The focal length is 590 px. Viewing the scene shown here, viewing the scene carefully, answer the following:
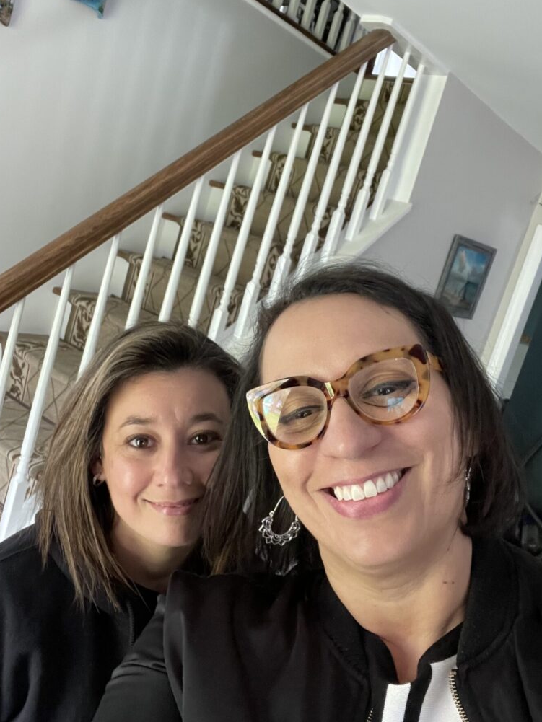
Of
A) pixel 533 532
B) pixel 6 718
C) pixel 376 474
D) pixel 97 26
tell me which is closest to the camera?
pixel 376 474

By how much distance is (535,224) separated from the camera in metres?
3.42

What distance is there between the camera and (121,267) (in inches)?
125

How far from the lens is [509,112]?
282 cm

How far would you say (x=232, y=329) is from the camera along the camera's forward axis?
2272 millimetres

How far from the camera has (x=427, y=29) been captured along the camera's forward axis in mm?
2226

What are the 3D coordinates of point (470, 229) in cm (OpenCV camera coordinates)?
(103, -68, 309)

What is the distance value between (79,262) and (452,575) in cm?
272

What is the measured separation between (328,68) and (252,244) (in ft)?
3.03

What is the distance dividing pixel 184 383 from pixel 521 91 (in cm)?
217

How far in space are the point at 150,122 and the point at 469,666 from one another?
312cm

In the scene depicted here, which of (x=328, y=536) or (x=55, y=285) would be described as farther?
(x=55, y=285)

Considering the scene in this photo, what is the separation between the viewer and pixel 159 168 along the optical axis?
332 centimetres

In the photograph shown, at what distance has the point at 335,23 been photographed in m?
3.74

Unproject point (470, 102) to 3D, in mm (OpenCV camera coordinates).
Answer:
(920, -1197, 2750)

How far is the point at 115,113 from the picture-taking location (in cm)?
306

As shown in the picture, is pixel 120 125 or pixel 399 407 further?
pixel 120 125

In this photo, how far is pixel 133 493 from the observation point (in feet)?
3.55

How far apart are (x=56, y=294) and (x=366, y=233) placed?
1596 millimetres

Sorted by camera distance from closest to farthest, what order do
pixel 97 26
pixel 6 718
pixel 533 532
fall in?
1. pixel 6 718
2. pixel 97 26
3. pixel 533 532

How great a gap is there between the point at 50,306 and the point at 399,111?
85.2 inches

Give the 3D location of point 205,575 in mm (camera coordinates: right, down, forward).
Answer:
(-115, 376, 1033)

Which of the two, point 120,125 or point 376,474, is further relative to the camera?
point 120,125
